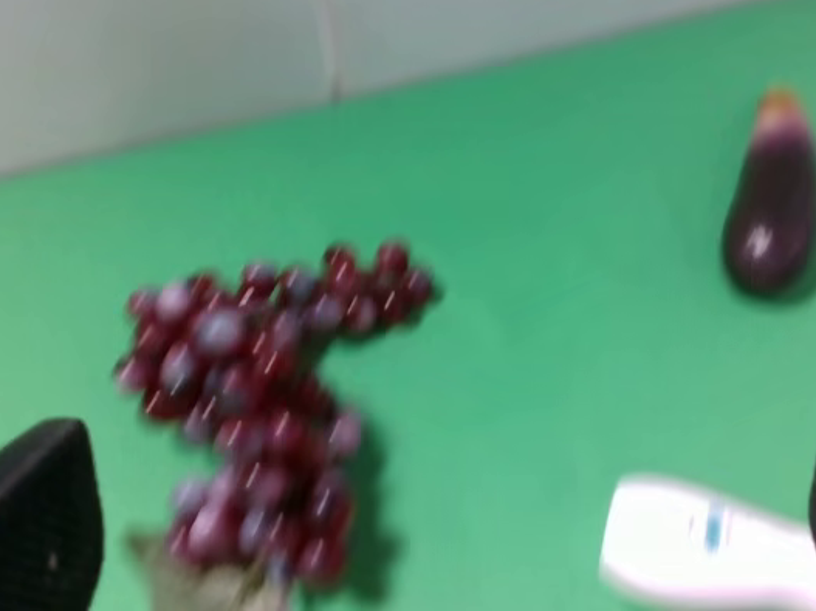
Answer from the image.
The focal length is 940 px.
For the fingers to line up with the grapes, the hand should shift 6.1cm left.
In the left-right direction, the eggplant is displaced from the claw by 14.1cm right.
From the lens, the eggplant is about 38.3cm away.
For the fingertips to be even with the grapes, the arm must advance 17.7cm.
